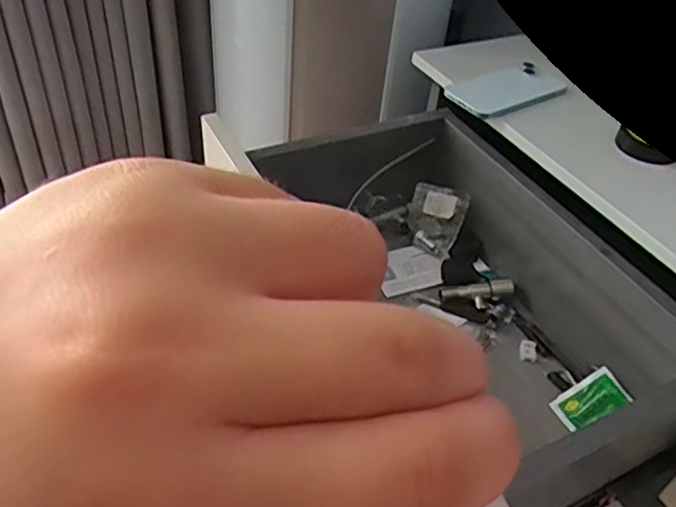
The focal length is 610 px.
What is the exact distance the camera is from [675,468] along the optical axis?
22.92 inches

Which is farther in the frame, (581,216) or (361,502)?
(581,216)

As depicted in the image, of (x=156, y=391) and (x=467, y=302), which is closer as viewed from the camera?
(x=156, y=391)

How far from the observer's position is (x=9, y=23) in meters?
0.962

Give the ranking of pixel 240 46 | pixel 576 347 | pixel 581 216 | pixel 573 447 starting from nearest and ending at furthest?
pixel 573 447 → pixel 581 216 → pixel 576 347 → pixel 240 46

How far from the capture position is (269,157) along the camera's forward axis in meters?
0.690

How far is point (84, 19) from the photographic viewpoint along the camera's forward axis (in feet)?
3.343

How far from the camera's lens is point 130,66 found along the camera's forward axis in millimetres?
1100

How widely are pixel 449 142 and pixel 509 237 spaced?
142 millimetres

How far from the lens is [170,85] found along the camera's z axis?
3.796 ft

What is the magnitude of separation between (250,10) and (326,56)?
0.141m

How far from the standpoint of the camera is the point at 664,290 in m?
0.568

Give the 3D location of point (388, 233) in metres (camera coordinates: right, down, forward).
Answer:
(0.066, -0.026, 0.802)

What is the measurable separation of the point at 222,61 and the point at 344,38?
21.2 centimetres

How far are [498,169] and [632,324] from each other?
22.6 cm

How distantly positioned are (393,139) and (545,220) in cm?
20.4

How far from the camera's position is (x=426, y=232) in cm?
78.2

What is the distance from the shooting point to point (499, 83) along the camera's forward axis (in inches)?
28.11

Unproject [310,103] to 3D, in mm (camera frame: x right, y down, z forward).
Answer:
(-40, -218, 891)

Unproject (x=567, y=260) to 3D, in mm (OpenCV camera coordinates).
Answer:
(255, 8, 680)

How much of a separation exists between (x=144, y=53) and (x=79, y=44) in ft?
0.357

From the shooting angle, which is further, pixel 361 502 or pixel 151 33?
pixel 151 33

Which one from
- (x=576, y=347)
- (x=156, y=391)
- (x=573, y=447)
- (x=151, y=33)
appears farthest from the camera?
(x=151, y=33)
